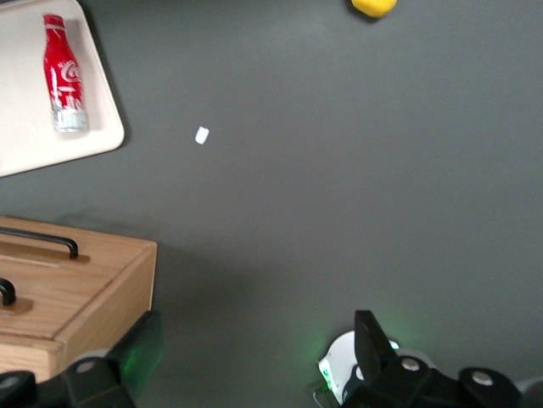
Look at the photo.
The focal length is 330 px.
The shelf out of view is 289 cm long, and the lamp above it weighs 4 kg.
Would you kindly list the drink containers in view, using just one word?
Bottle

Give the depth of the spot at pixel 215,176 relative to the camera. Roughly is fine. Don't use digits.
twenty-five inches

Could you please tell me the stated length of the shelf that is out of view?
289 cm

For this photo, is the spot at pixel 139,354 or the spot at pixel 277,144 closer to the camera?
the spot at pixel 139,354

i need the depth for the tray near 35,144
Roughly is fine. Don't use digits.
twenty-four inches

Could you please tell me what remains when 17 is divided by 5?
The remainder is 2.

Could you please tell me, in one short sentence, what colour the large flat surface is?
The surface is grey.

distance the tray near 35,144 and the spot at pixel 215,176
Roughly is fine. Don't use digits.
thirteen inches

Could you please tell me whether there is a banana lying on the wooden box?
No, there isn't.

